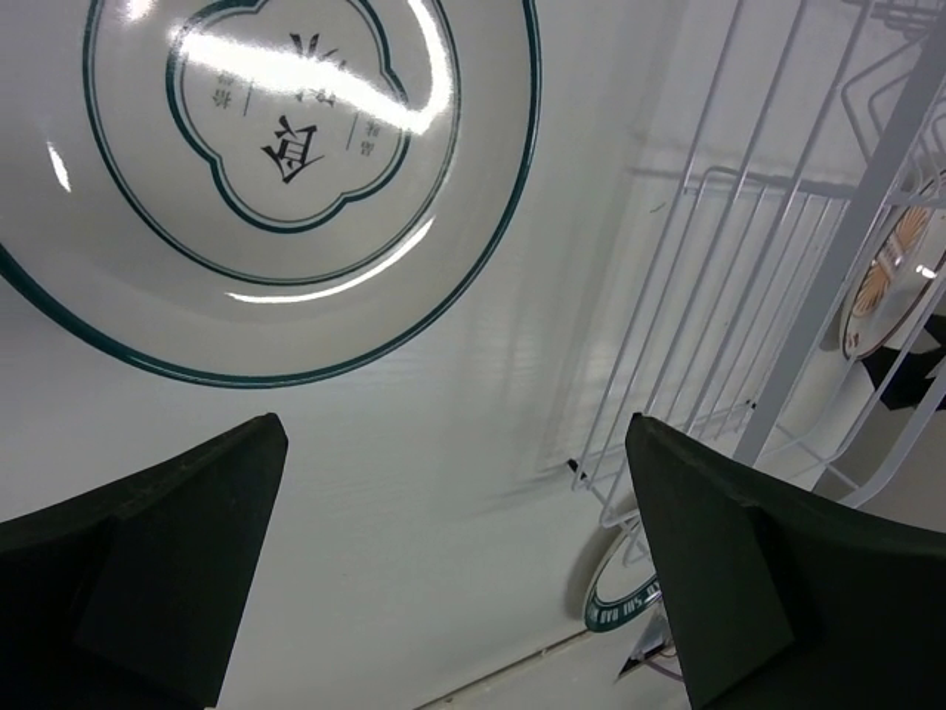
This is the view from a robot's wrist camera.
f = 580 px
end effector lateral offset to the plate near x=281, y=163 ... Left: 2.3 inches.
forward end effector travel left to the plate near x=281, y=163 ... 3.5 inches.
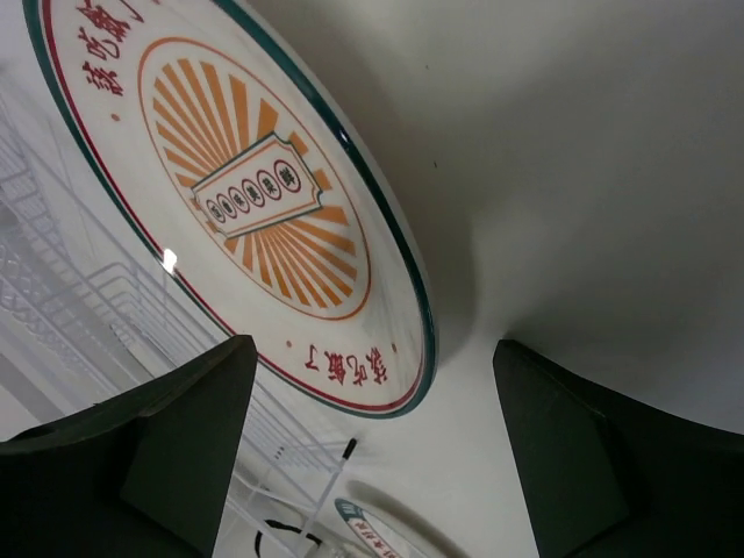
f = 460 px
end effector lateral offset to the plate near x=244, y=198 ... Left: 2.0 inches.
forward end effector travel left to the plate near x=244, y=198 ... 2.6 inches.
